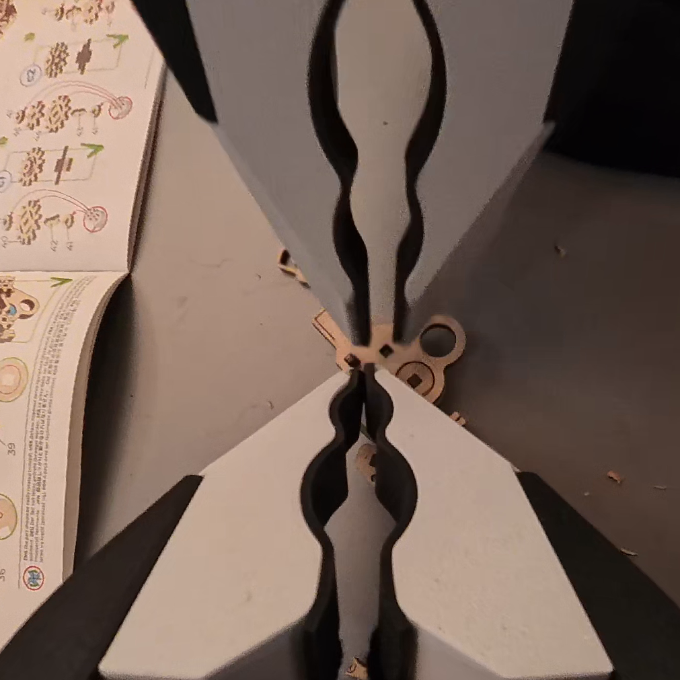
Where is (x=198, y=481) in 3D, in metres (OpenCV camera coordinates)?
(-0.025, 0.026, 0.093)

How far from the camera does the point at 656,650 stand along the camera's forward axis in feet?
0.194

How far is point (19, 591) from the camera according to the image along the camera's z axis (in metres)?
0.169

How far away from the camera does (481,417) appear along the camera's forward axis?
155 mm

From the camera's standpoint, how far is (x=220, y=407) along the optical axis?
178mm

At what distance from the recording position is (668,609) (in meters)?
0.065

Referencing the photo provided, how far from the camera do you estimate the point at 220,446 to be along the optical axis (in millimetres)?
173

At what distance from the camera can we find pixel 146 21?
10.2 centimetres

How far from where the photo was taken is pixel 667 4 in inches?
6.34

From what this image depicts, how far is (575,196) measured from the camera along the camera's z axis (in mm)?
170

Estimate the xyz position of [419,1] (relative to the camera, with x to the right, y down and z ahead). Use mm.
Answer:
(14, -54, 99)
